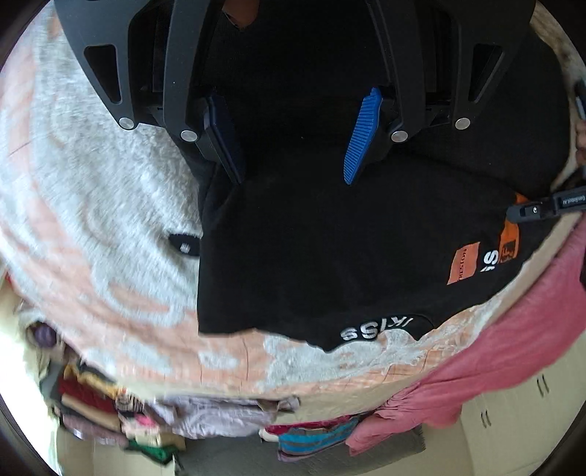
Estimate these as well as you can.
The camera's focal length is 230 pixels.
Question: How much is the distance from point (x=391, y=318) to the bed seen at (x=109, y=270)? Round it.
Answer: Roughly 12 in.

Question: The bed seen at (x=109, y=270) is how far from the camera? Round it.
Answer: I'd say 6 in.

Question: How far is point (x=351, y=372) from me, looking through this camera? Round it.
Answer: It's roughly 14 in from the lens.

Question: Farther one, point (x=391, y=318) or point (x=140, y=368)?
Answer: Point (x=140, y=368) is the more distant one.

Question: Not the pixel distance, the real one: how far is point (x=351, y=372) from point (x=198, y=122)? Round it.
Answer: It comes to 18 in.

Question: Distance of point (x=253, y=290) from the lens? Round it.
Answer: Depth: 6 in.

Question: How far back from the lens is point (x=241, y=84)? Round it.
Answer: The depth is 3 in.

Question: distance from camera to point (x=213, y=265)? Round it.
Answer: 5 in.

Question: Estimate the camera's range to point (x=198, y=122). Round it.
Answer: It's about 3 in away.

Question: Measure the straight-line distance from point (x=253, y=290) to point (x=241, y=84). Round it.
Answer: approx 5 in

